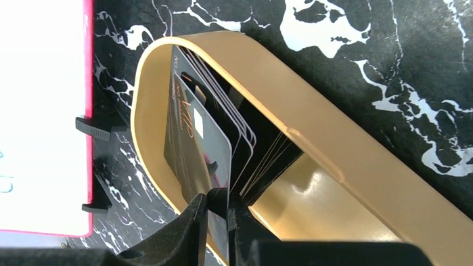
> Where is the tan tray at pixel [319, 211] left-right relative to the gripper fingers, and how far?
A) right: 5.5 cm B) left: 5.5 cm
A
